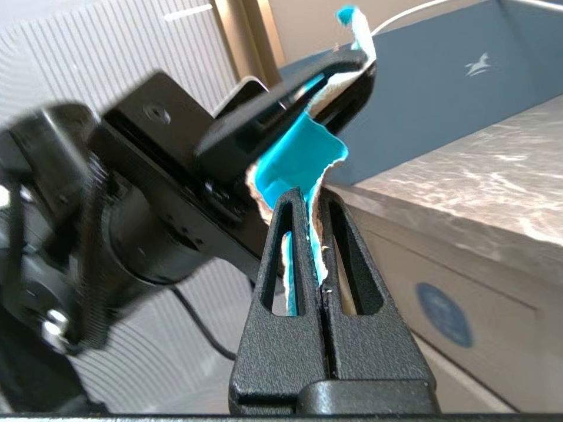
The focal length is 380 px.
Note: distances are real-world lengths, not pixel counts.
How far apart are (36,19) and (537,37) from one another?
2.695 ft

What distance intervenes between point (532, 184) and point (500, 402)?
12.25 inches

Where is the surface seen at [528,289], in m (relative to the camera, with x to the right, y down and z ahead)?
(0.242, 0.077, 0.370)

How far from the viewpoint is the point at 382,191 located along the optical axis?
0.497 metres

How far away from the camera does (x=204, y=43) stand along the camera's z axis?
0.683 meters

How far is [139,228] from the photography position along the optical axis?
200mm

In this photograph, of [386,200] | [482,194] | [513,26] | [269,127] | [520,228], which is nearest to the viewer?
[269,127]

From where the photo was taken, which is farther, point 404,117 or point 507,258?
point 404,117

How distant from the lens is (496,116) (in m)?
0.634

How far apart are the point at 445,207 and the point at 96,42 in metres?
0.609

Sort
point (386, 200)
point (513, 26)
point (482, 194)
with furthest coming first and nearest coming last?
point (513, 26) → point (386, 200) → point (482, 194)

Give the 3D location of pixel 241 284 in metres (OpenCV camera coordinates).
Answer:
(-0.081, 0.147, 0.764)

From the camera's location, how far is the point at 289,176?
143mm

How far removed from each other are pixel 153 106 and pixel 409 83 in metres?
0.479

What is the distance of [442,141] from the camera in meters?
0.602

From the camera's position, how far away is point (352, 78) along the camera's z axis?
5.80 inches

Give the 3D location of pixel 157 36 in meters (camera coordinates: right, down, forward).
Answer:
(-0.218, -0.307, 0.658)

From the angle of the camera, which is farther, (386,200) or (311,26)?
(311,26)

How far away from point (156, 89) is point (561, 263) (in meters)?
0.310

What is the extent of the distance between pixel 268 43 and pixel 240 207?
19.94 inches

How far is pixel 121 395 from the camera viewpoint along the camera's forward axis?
2.391ft

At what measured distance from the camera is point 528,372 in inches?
16.81
